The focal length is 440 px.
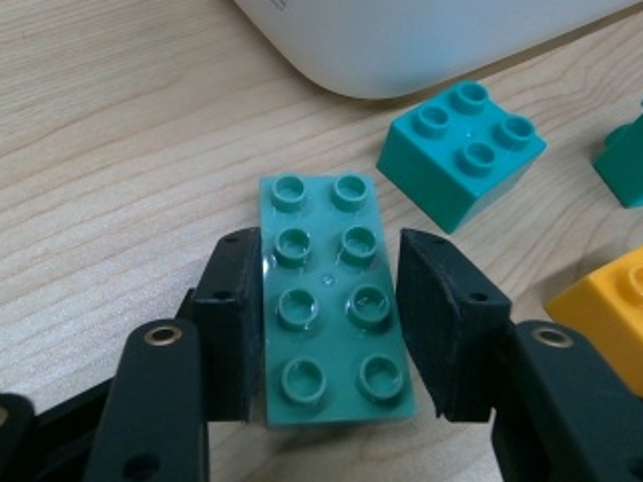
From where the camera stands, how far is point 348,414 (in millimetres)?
82

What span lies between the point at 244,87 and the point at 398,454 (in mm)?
121

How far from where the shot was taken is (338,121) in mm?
146

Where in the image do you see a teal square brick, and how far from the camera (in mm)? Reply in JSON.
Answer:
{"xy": [461, 151], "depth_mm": 115}

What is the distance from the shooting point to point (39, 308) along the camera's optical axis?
0.102 meters

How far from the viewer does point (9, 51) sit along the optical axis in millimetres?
144

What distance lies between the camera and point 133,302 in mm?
106

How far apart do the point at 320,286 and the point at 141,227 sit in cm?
5.6

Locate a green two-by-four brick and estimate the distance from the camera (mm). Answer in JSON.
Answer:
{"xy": [330, 302], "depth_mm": 93}

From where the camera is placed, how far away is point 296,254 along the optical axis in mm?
98

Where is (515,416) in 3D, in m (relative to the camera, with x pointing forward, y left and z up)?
(0.069, -0.030, -0.027)

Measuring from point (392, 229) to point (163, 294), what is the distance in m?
0.065

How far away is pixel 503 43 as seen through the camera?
0.476ft

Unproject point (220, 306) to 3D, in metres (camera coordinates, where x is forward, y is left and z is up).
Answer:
(0.068, 0.016, -0.010)

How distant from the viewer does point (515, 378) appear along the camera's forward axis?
6.7cm

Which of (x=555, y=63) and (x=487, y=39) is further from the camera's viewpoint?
(x=555, y=63)

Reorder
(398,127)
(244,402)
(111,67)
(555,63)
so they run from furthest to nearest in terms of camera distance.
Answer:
(555,63), (111,67), (398,127), (244,402)

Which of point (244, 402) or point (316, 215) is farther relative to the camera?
point (316, 215)
